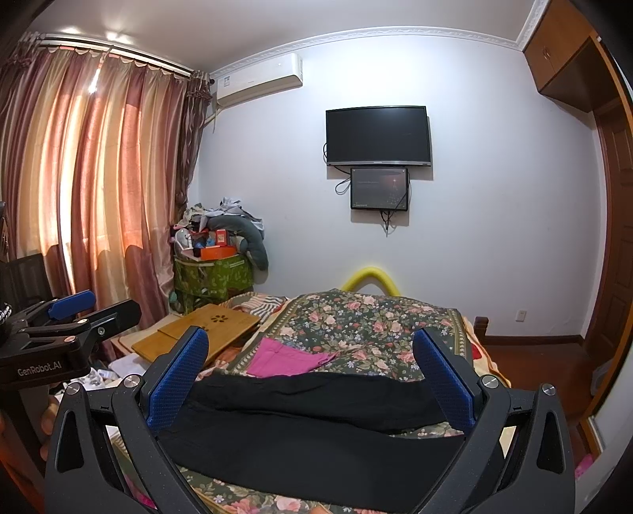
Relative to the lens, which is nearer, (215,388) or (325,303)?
(215,388)

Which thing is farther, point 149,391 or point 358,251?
point 358,251

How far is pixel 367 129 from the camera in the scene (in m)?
1.452

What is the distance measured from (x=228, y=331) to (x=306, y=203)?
118.2cm

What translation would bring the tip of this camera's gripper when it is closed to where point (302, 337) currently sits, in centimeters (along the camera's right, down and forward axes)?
(-2.8, 23.3, 72.4)

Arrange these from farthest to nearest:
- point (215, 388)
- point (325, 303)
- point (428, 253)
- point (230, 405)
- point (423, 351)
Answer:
point (428, 253) > point (325, 303) > point (215, 388) > point (230, 405) > point (423, 351)

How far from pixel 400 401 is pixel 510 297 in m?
1.581

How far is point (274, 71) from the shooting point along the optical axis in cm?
154.3

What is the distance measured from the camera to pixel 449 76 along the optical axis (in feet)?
3.844

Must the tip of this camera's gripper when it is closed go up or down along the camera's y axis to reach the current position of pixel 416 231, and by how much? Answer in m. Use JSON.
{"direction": "up", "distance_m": 0.253}

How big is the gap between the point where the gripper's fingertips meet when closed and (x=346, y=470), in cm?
30.4

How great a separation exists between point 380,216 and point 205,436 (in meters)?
1.600

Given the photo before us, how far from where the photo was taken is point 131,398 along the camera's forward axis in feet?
0.182

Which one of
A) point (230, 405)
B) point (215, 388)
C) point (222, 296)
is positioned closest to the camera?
point (230, 405)

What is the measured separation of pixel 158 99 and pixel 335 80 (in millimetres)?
1551

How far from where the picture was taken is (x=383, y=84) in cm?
138.4

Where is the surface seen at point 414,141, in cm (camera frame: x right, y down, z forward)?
(69.1, -79.9, 135.3)

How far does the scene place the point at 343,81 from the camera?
1.485 meters

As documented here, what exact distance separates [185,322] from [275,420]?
2.511ft

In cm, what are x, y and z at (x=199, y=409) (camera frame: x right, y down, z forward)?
(-23.9, 32.0, 42.4)

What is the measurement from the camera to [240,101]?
186.2 centimetres

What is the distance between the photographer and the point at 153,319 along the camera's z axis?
1566 millimetres

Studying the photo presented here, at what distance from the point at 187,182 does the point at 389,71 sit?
200.5 centimetres

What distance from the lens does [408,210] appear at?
1.542m

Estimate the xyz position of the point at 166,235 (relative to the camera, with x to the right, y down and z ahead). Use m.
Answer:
(-1.224, -0.240, 1.827)

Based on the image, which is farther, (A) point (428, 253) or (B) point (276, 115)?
(B) point (276, 115)

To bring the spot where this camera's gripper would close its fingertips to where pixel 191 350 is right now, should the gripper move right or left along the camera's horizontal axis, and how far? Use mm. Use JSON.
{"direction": "left", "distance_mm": 52}
